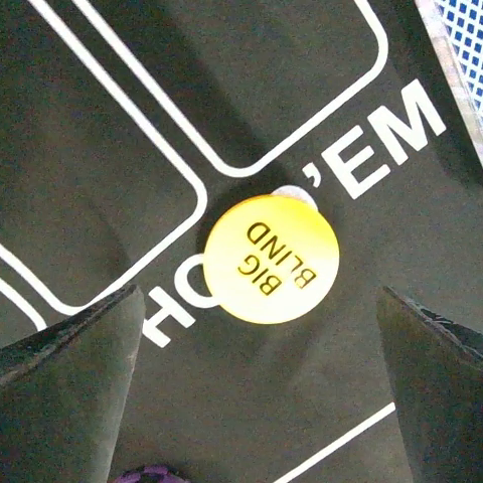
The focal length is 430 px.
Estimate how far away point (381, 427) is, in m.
0.20
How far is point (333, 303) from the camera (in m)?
0.17
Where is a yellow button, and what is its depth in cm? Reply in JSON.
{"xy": [273, 247], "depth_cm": 15.7}
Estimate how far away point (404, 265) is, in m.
0.17
